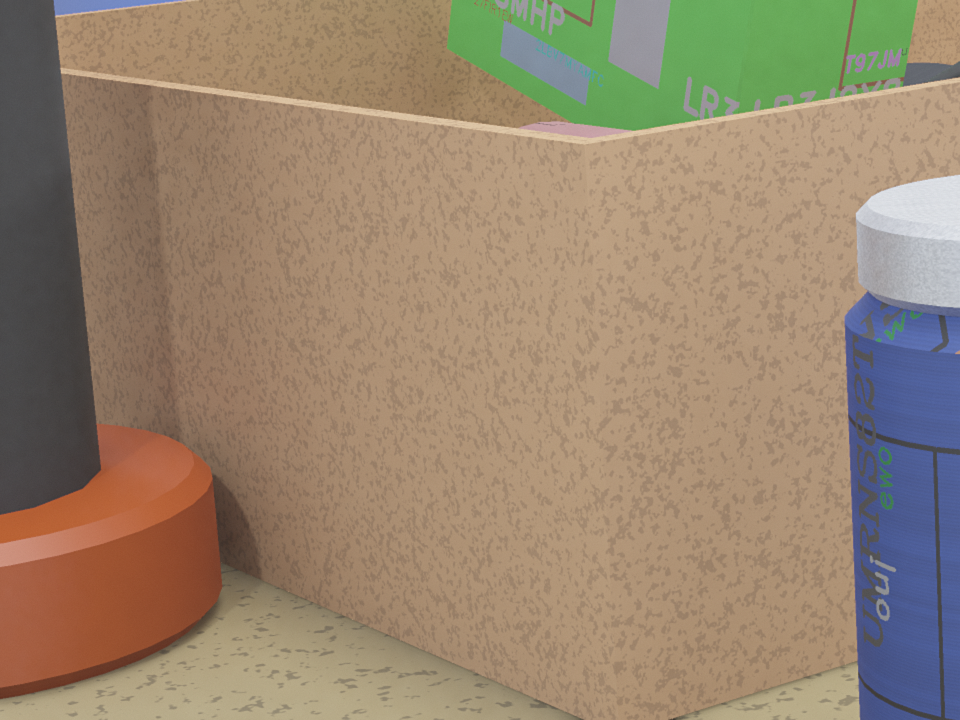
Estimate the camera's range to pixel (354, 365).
607 mm
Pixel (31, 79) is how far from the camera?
604 mm
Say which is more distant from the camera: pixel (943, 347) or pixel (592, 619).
pixel (592, 619)
